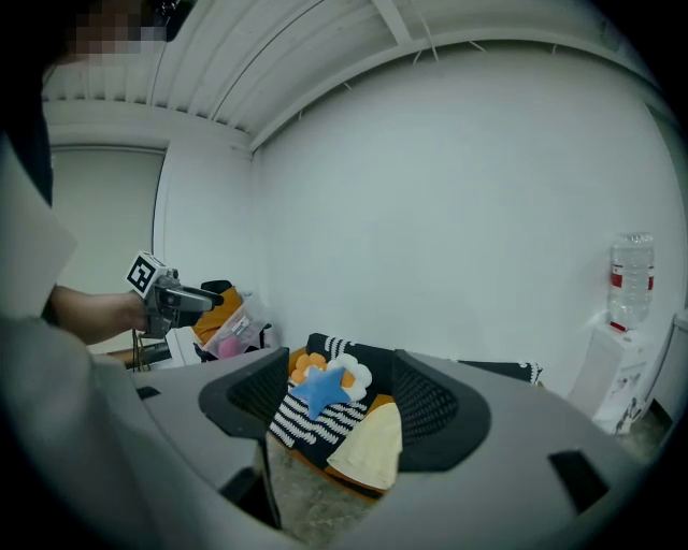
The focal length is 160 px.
<question>Ranking point (255, 187) and point (380, 133) by distance from the camera, which comes out farther?</question>
<answer>point (255, 187)</answer>
<question>the depth at point (355, 246)? Report lengths in centimetres.</question>
<answer>108.3</answer>
<question>Distance of point (315, 169) from the lens? Report lengths in centimetres.</question>
<answer>123.9</answer>
<question>I want to know how far point (331, 408) is from the camera. Report lengths in centimetres.</question>
<answer>79.9</answer>
<question>How distant is point (315, 169) from point (210, 342)? Report lengths in centimetres.</question>
<answer>157.8</answer>
<question>Range to point (210, 342)? Report lengths in centimetres.</question>
<answer>89.6</answer>
<question>Report the depth value at point (324, 263). Report lengths in centimetres.</question>
<answer>124.7</answer>
